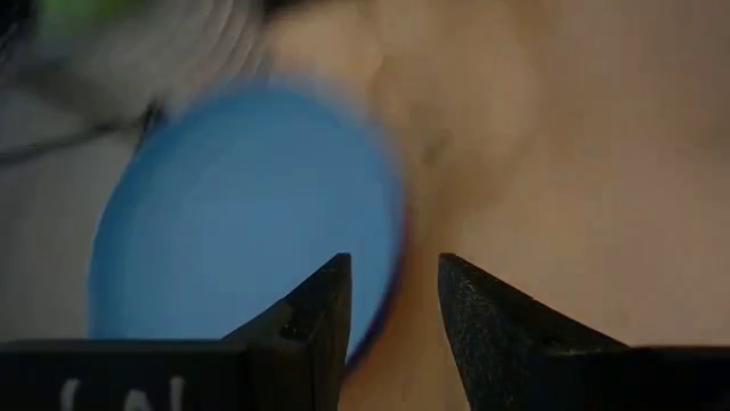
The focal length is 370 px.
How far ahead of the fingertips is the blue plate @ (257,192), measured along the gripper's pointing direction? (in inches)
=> 5.1
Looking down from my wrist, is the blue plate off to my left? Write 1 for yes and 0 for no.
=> 1
